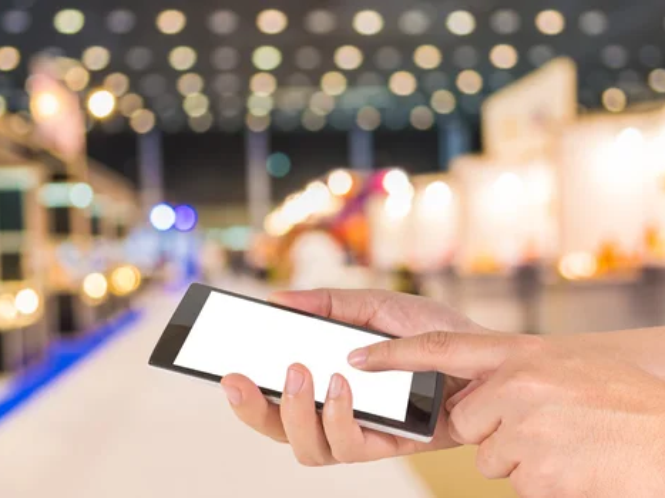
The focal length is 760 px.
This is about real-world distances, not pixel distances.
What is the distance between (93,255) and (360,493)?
25.9ft

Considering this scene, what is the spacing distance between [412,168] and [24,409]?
682 inches

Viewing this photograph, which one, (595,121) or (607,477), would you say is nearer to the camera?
(607,477)

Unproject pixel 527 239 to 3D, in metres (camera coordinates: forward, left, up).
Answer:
(8.76, -2.22, 0.11)

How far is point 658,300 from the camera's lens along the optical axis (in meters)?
6.67

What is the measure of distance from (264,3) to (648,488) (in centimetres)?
971

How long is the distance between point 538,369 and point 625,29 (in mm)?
11972

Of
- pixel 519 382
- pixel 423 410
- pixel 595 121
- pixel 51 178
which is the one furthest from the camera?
pixel 51 178

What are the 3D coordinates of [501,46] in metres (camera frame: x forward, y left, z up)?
(12.11, -2.66, 3.19)

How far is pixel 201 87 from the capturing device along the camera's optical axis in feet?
47.7

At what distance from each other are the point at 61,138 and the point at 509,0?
592cm

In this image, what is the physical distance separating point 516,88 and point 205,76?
6.78m

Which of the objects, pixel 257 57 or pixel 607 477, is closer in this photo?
pixel 607 477

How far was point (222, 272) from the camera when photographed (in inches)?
948

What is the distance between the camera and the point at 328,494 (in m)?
2.99

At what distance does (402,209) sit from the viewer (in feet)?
40.6

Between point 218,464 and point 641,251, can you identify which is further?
point 641,251

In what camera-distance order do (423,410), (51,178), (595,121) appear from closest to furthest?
(423,410)
(595,121)
(51,178)

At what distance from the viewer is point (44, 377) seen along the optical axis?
20.5ft

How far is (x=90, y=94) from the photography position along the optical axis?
13.4 m

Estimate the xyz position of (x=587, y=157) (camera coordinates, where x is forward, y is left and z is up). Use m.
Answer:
(7.20, -2.37, 0.86)

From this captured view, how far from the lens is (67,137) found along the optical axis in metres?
8.62

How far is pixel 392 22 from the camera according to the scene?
35.5ft
